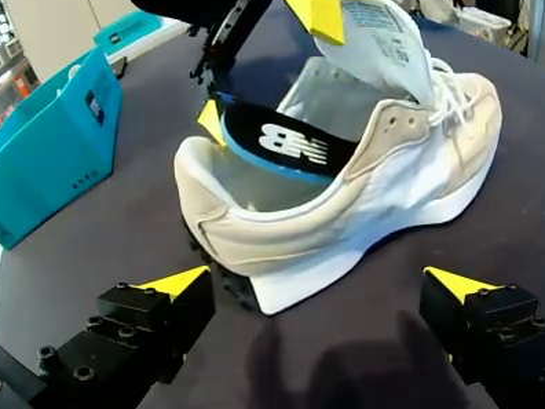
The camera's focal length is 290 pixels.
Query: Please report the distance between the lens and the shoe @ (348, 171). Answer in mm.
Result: 138 mm
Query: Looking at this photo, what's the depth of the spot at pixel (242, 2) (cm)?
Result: 15.7 cm
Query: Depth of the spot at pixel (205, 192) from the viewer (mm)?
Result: 140 mm
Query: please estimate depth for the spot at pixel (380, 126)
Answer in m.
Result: 0.130 m
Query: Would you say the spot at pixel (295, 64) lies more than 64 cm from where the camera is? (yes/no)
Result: no
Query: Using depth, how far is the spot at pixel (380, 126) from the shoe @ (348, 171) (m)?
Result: 0.027 m
